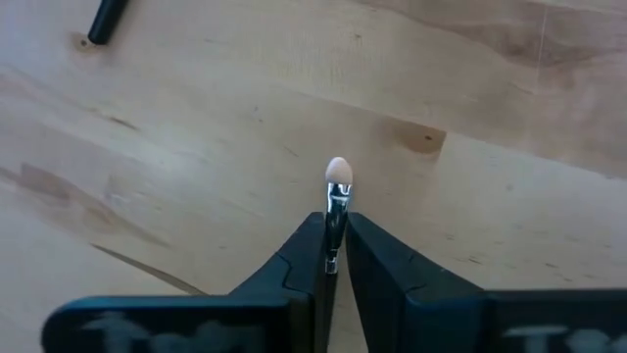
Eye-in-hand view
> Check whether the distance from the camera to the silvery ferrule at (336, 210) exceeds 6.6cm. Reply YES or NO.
YES.
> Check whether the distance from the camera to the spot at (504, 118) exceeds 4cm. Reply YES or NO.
YES.
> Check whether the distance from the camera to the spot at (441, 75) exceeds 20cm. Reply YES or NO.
NO.
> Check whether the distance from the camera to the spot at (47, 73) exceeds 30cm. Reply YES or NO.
NO.
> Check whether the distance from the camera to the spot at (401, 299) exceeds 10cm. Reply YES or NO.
NO.
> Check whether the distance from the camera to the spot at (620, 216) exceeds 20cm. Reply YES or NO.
NO.
